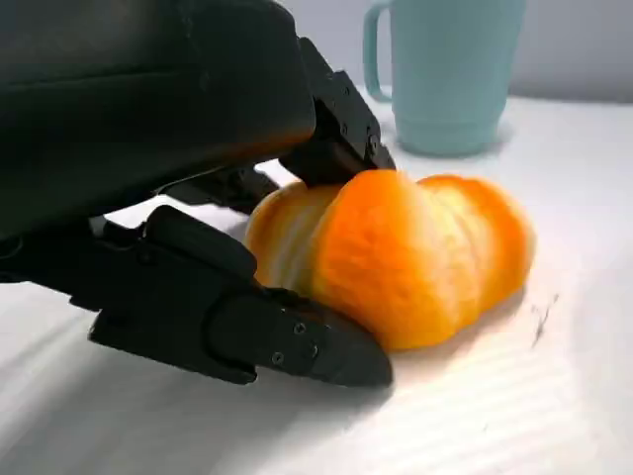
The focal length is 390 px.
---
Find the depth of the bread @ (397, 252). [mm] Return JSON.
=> {"answer_mm": 107}
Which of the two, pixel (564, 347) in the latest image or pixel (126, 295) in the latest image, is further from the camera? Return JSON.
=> {"answer": "pixel (564, 347) in the latest image"}
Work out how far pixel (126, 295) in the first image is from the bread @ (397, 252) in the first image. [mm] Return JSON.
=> {"answer_mm": 67}
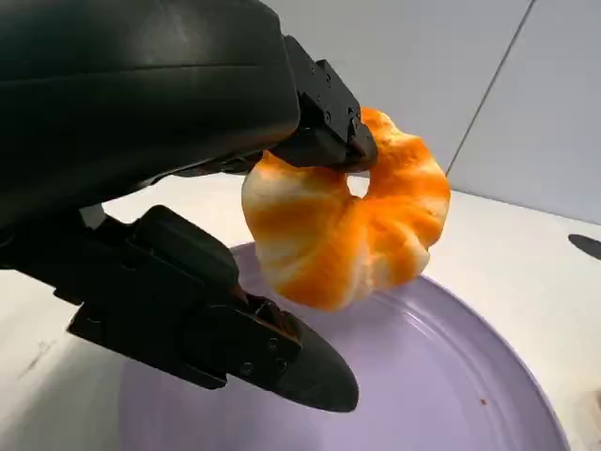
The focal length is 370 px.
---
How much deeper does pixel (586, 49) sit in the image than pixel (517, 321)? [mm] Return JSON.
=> {"answer_mm": 100}
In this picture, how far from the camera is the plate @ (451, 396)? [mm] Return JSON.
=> {"answer_mm": 183}
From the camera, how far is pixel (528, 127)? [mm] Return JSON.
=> {"answer_mm": 405}
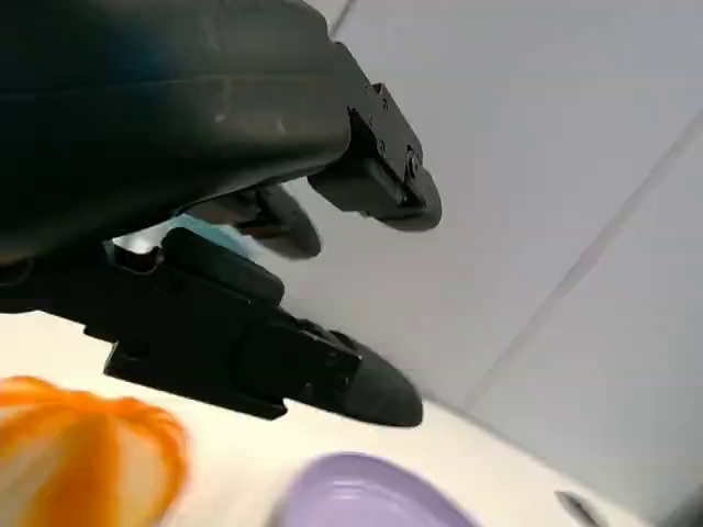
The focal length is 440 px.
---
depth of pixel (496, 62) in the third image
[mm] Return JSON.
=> {"answer_mm": 488}
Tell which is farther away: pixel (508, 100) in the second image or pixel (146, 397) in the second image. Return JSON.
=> {"answer": "pixel (508, 100) in the second image"}
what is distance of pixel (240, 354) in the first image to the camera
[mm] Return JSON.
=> {"answer_mm": 88}
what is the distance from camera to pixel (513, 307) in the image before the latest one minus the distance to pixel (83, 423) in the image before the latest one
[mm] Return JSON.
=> {"answer_mm": 125}
